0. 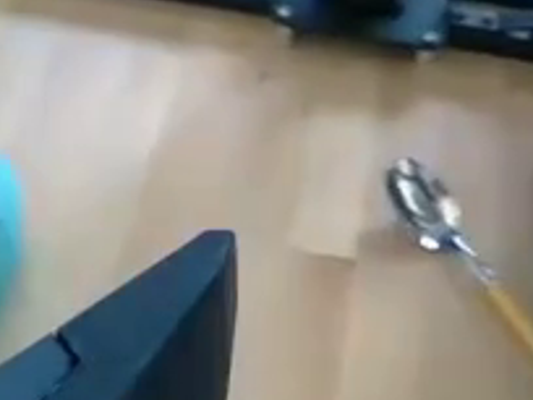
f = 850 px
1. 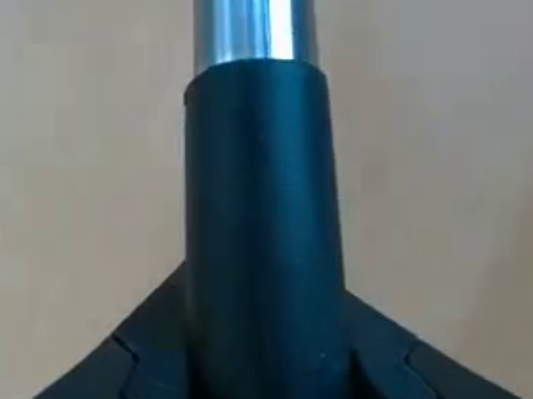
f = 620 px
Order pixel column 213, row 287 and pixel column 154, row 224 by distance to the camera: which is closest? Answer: Pixel column 213, row 287
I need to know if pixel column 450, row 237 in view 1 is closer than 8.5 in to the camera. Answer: Yep
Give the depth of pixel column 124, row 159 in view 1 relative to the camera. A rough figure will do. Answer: Approx. 7 in
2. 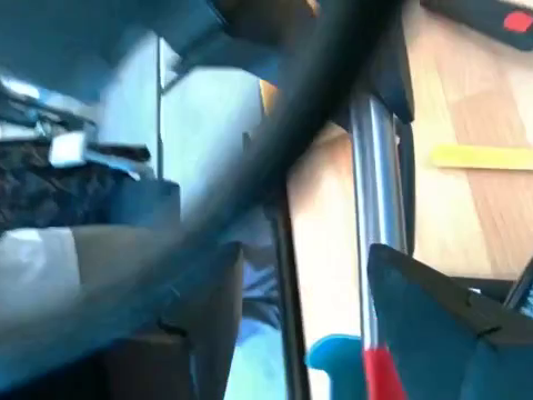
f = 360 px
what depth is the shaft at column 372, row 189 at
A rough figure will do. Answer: Approx. 5 in
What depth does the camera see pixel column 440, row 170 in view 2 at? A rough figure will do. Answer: Approx. 12 in
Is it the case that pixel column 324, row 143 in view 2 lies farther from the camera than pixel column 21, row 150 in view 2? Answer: Nope
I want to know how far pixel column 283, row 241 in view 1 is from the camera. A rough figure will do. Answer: Approx. 3 in
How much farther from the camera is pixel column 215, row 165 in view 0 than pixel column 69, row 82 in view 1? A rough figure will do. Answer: 16 in
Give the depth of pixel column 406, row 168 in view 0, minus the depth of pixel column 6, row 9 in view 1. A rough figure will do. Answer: 15 in
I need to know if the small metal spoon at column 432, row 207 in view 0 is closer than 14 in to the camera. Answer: Nope
